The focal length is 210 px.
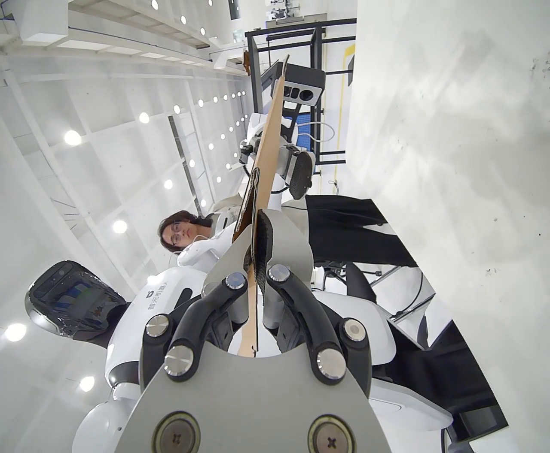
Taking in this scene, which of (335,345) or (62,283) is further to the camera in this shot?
(62,283)

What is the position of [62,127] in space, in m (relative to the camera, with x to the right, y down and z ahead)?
(-2.822, -1.271, 2.685)

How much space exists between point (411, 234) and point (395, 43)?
355mm

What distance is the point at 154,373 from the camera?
6.0 centimetres

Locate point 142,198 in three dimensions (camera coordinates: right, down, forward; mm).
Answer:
(-2351, -367, 3884)

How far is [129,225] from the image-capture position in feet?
11.955

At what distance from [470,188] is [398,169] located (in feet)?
0.596

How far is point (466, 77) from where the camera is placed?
0.676ft

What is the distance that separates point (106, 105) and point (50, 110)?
2.821 ft

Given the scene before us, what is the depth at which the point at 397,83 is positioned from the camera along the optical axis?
36.3cm

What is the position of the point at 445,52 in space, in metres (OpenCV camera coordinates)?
(0.232, -0.212, 0.233)

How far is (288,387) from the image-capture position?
5.3 centimetres

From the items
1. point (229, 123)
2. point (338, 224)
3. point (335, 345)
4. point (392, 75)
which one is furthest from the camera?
point (229, 123)

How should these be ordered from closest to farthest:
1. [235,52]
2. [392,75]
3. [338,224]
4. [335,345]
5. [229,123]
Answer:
[335,345] < [392,75] < [338,224] < [235,52] < [229,123]

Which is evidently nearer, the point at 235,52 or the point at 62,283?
the point at 62,283

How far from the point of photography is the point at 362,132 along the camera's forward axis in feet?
1.917

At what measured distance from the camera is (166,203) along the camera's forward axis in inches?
175.80

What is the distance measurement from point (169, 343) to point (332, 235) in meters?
1.025

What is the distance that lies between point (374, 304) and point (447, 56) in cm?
47.7

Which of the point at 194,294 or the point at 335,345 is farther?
the point at 194,294

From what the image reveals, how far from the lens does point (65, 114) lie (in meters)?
2.703

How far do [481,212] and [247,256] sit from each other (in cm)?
26.4

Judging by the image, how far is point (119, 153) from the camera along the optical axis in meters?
3.478
